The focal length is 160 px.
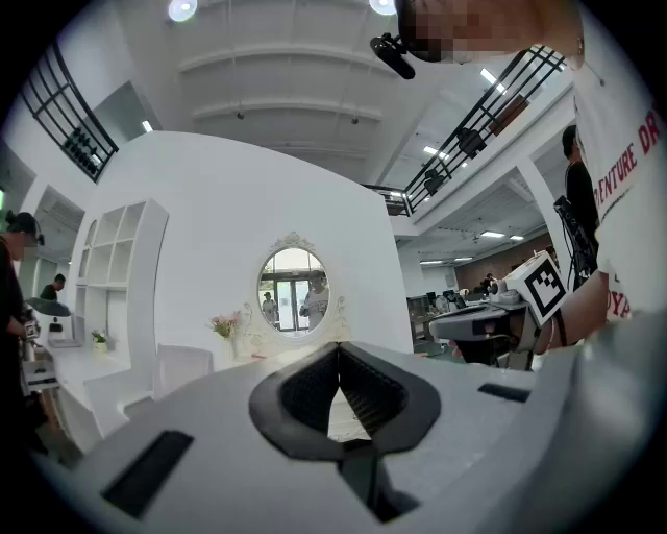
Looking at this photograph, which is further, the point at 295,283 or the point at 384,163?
the point at 384,163

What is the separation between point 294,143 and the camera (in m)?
4.010

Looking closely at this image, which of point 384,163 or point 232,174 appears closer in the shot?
point 232,174

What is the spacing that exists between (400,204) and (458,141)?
2120 mm

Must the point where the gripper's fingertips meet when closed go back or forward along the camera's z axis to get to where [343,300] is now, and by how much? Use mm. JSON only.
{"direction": "forward", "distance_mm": 931}

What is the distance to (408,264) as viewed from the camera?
4509 millimetres

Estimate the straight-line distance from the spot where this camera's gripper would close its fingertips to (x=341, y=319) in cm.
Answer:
94.4

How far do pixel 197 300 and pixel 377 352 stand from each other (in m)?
1.226

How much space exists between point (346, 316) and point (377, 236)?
689mm

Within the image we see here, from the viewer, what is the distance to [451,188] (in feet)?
7.968

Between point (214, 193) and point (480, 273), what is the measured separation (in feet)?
24.792

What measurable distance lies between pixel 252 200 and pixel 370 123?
4.567 meters

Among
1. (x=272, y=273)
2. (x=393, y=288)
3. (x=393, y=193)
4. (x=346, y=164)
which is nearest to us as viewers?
(x=272, y=273)

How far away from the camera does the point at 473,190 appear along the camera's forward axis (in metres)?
2.054

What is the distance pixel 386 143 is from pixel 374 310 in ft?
15.933

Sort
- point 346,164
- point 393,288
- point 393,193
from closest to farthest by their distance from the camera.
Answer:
point 393,288, point 393,193, point 346,164

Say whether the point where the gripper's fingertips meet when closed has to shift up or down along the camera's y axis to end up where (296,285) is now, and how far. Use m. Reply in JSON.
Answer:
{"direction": "down", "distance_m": 0.074}

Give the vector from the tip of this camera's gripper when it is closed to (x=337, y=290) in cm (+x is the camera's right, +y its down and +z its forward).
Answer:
(0.9, 10.9, 93.9)

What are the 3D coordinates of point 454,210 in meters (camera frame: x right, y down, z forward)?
(2.346, -1.099, 2.540)

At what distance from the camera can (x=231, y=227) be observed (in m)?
1.013

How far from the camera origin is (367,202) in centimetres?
133.0

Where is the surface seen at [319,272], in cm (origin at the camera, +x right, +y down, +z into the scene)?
(-10.6, 4.4, 109.3)

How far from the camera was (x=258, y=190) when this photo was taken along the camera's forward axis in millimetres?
1133

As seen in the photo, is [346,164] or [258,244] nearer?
[258,244]

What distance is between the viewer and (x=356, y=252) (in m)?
1.165

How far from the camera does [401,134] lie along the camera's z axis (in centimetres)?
311.8

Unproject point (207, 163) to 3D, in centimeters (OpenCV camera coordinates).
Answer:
(-122.5, -100.0, 111.4)
